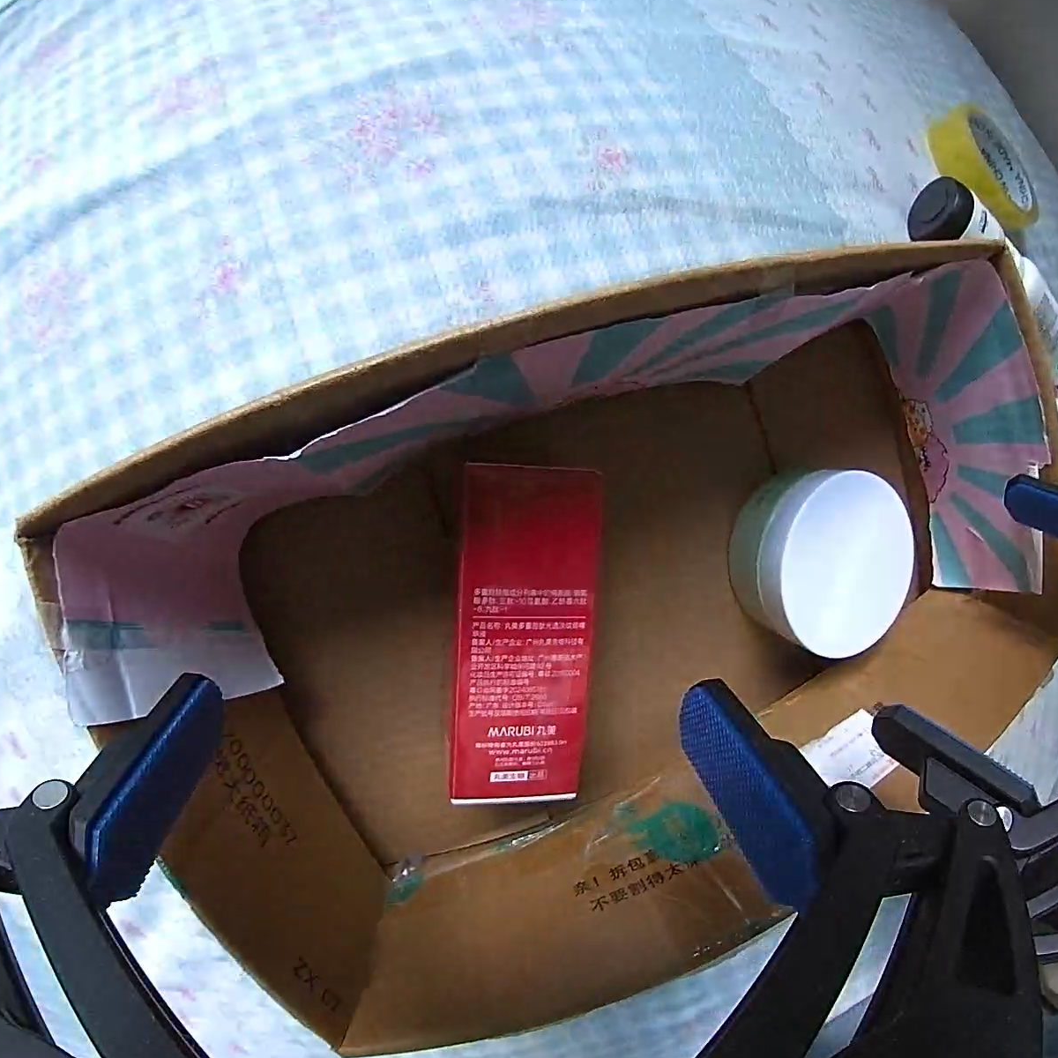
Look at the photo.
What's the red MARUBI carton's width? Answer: 4.1 cm.
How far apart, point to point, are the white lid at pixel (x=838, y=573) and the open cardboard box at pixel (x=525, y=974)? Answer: 16.6 cm.
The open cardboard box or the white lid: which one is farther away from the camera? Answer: The white lid.
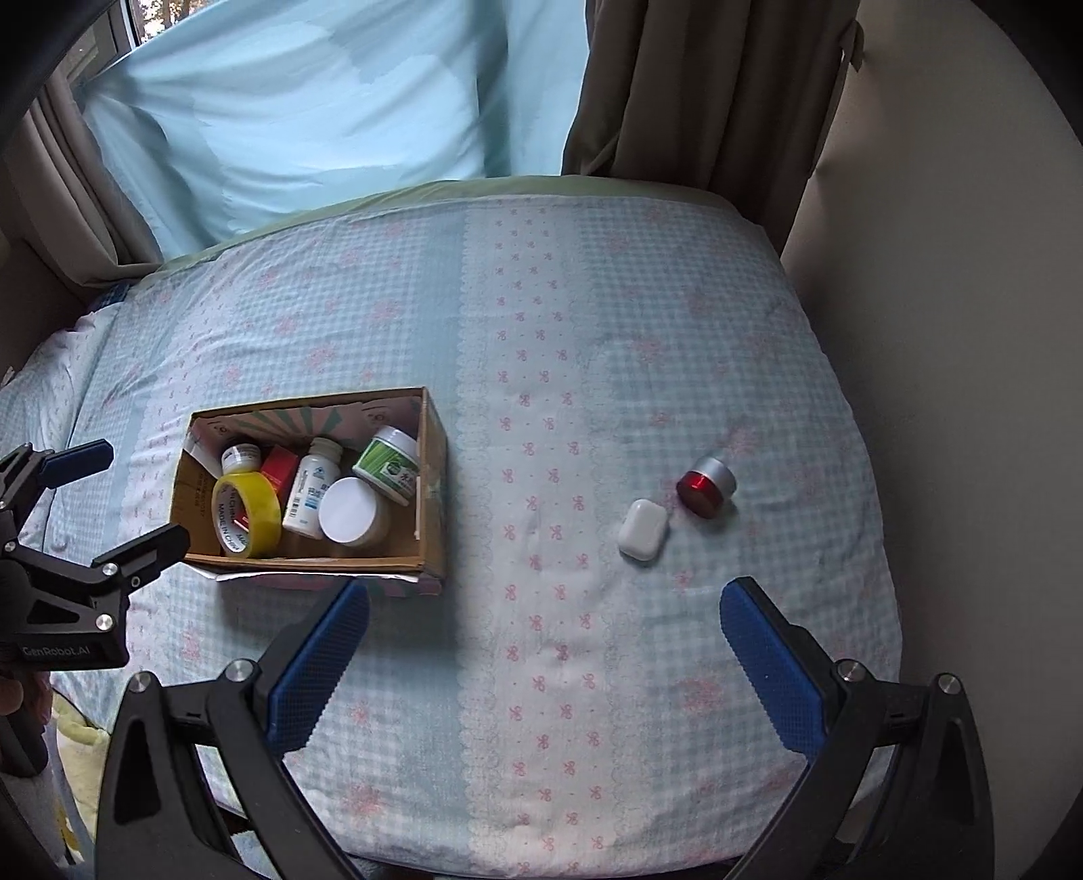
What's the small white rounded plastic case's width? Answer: 4.6 cm.
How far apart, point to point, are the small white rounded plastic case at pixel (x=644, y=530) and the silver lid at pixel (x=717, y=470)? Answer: 9.5 cm.
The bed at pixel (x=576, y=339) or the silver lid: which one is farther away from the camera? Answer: The bed.
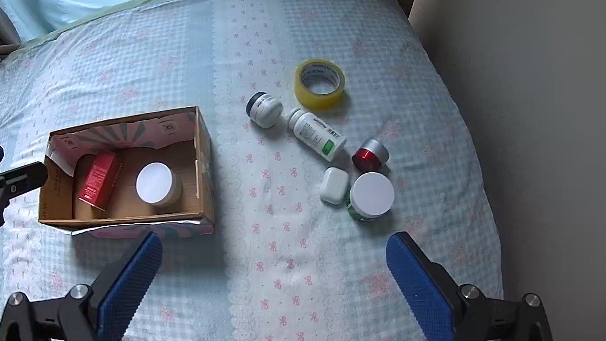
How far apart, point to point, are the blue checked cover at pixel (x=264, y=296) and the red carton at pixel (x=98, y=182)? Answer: 34.1 cm.
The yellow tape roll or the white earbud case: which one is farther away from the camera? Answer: The yellow tape roll.
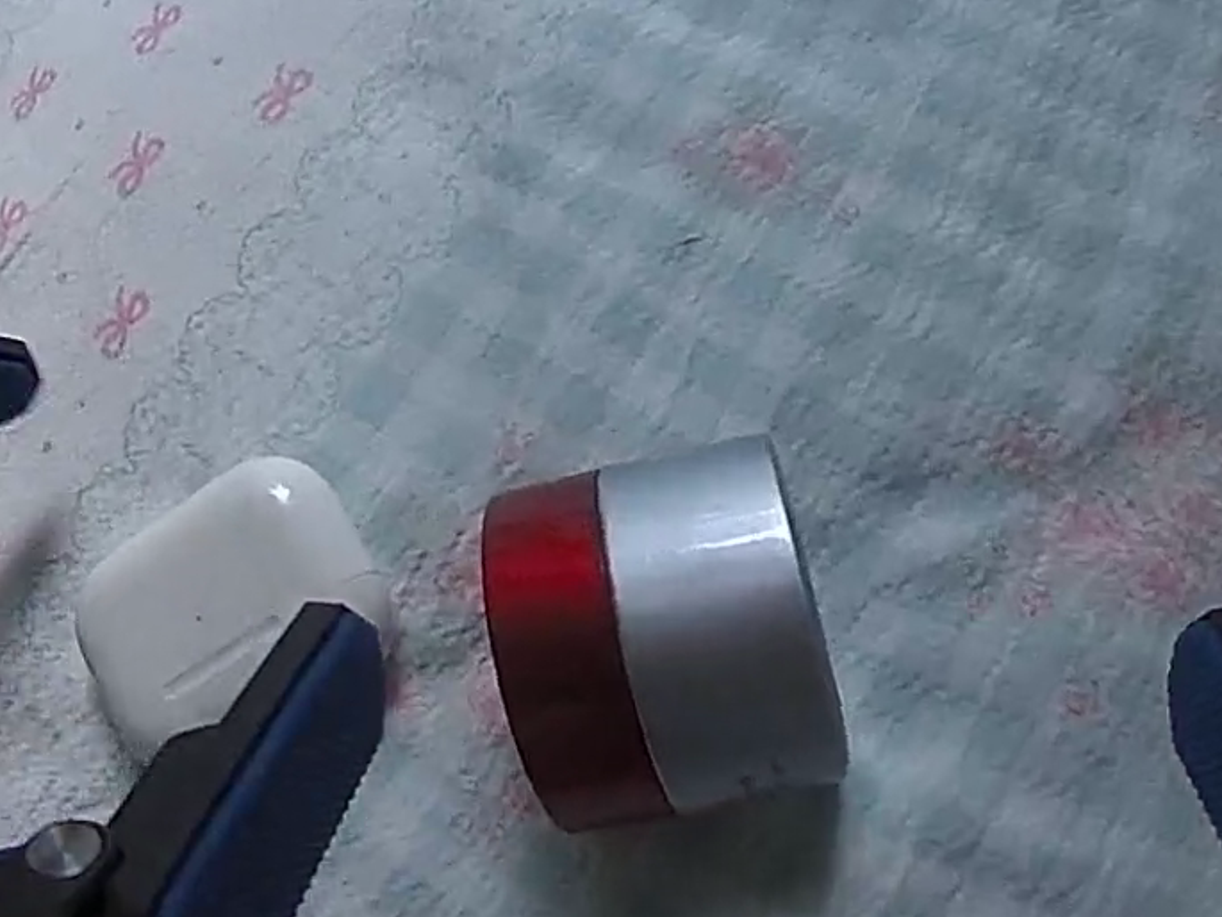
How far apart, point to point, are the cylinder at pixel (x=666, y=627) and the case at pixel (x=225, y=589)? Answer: 8.2 cm.
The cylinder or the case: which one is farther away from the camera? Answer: The case.
